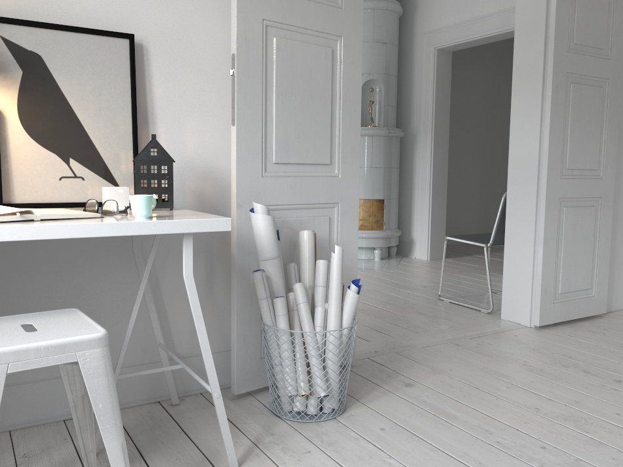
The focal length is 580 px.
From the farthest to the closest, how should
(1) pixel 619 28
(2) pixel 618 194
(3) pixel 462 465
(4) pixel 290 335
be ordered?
(2) pixel 618 194
(1) pixel 619 28
(4) pixel 290 335
(3) pixel 462 465

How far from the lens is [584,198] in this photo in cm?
349

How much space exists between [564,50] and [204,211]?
229 cm

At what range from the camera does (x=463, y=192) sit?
7.27m

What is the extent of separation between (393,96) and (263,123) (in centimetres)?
386

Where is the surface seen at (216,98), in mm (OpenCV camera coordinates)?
(-380, -539, 2290)

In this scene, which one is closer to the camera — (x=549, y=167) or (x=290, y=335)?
(x=290, y=335)

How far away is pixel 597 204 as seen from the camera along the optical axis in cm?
358

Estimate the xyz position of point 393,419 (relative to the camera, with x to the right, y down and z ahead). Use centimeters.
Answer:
(30, 69, 215)

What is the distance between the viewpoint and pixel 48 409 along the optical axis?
2.08 meters

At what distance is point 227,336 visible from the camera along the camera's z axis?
242 centimetres

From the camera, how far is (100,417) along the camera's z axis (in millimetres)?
1347

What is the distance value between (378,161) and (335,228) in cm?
332

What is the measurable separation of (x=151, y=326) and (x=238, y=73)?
1.03 metres

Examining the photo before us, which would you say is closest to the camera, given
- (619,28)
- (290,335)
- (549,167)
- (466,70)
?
(290,335)

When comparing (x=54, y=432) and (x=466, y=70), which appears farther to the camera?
(x=466, y=70)

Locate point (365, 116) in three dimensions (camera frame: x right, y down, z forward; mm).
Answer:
(552, -1184, 5852)

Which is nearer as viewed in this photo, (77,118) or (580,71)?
(77,118)

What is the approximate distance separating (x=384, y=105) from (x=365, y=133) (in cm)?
38

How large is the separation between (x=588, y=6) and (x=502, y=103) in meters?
4.26

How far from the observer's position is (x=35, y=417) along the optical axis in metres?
2.06

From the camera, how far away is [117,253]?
2152mm

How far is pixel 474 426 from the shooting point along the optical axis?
2.11 meters
